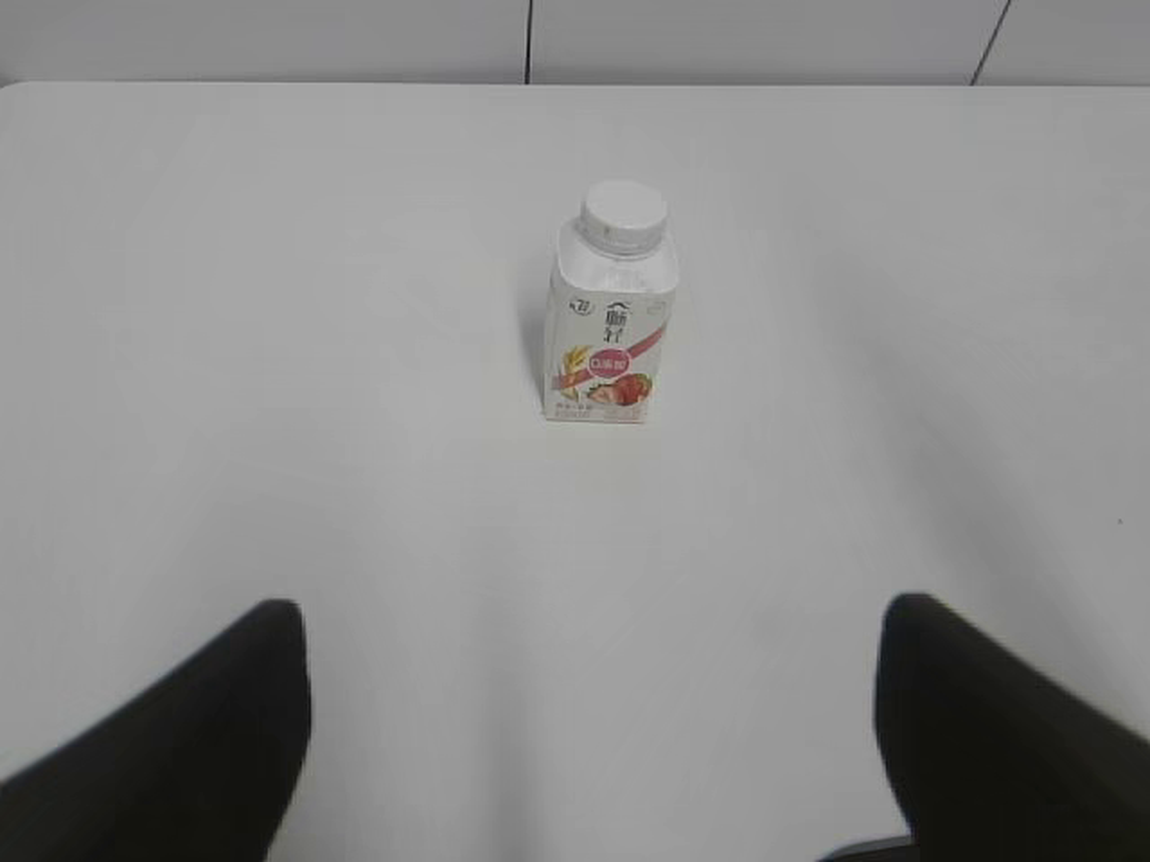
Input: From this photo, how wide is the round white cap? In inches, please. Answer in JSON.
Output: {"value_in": 1.5}
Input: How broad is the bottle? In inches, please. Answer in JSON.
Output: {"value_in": 2.2}
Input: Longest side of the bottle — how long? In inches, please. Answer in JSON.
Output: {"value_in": 4.9}
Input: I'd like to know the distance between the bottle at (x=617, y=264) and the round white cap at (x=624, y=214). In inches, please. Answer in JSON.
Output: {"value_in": 0.9}
